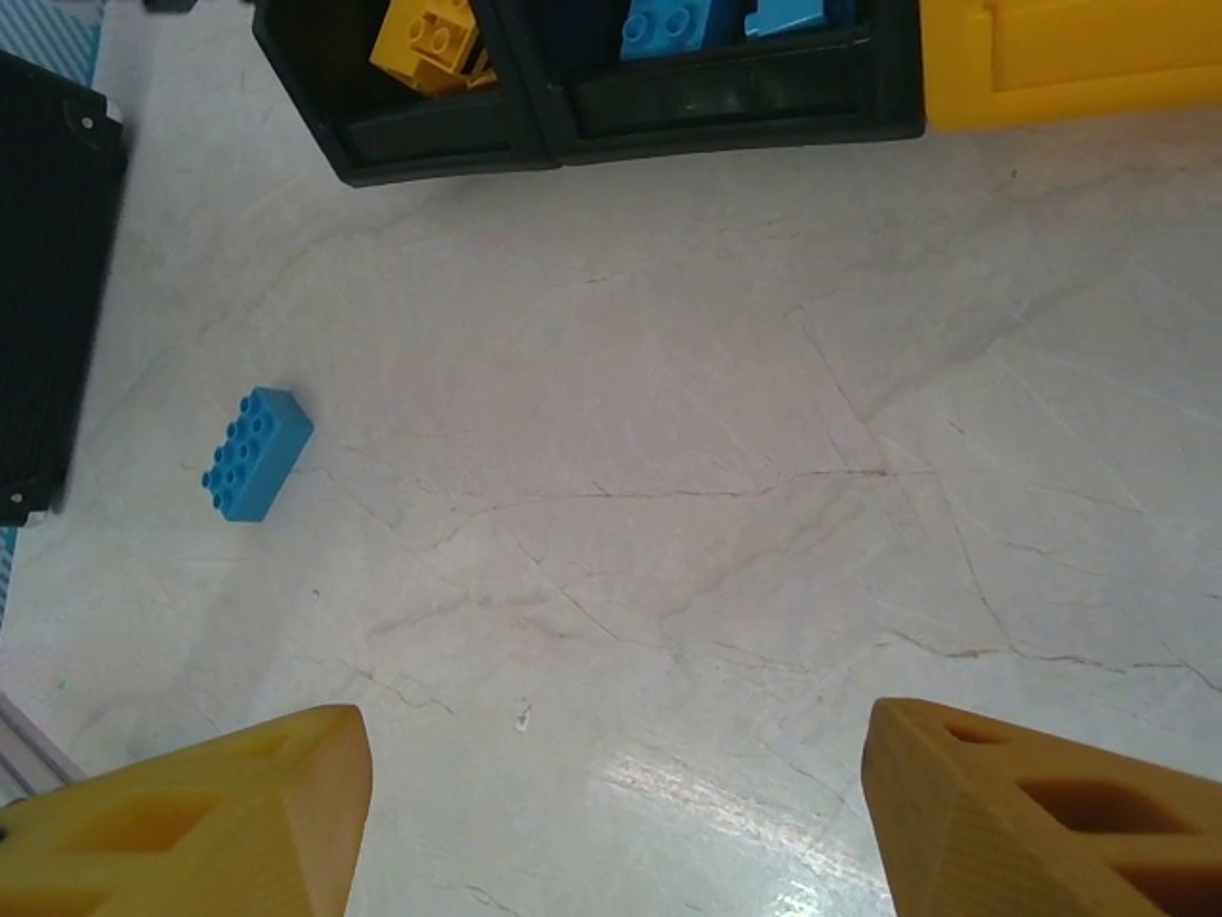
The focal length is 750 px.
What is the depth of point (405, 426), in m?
0.333
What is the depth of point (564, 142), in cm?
24.8
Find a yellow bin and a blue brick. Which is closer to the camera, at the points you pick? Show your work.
Yellow bin: pixel (1007, 62), depth ≈ 17.0 cm
Blue brick: pixel (264, 440), depth ≈ 36.3 cm
Compare the depths: 17.0 < 36.3
Closer: yellow bin
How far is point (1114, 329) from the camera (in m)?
0.188
